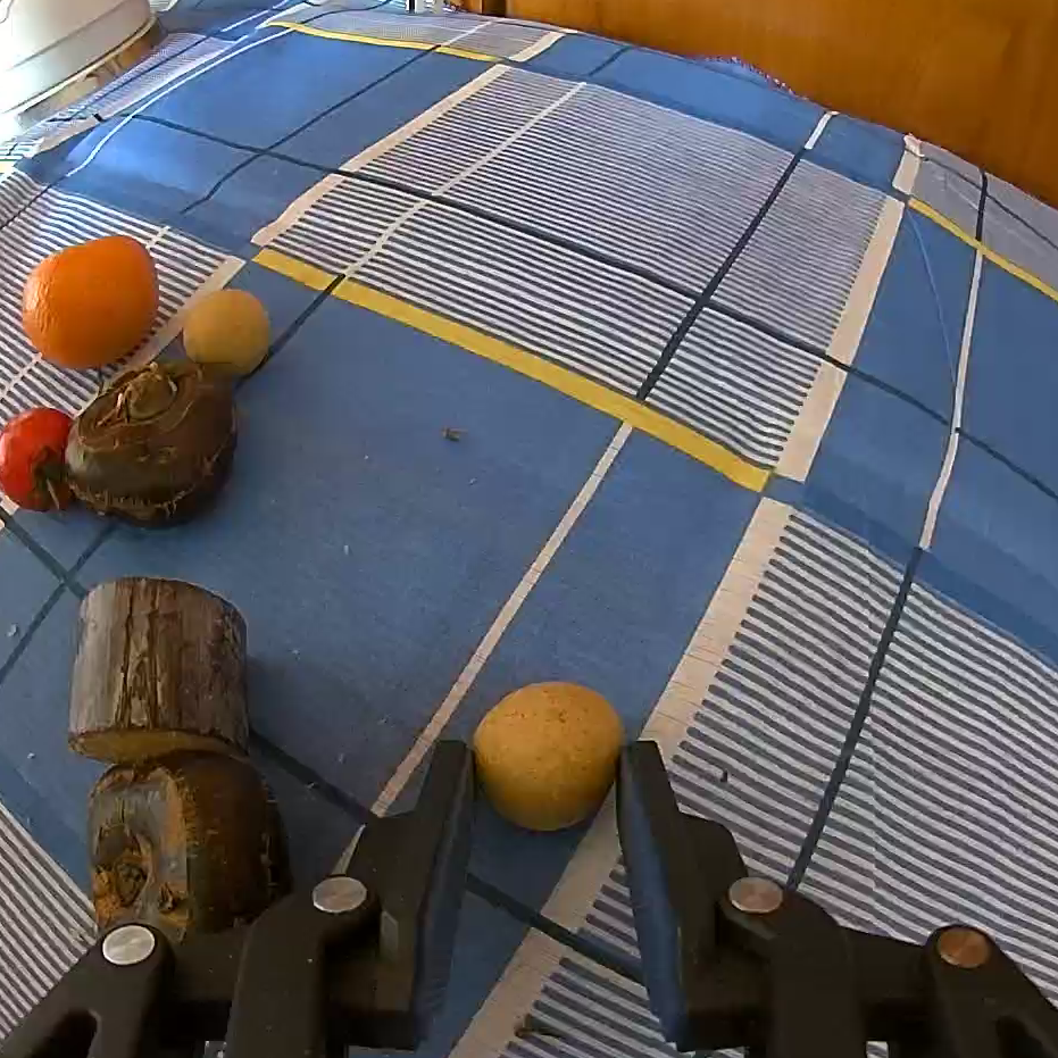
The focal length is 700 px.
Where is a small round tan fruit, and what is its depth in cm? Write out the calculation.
Pixel: (549, 743)
Edge pixels: (547, 683), (547, 830)
Span in pixels = 830 - 683 = 147 px
True span: about 2.6 cm
Depth = focal length * true span / span in pixels = 700 * 2.6 / 147 = 12.4 cm
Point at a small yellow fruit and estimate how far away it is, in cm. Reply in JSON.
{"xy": [227, 327], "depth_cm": 15.6}
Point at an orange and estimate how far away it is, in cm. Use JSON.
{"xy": [89, 297], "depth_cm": 14.5}
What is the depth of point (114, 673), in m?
0.101
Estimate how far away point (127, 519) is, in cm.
14.0
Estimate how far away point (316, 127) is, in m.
0.221
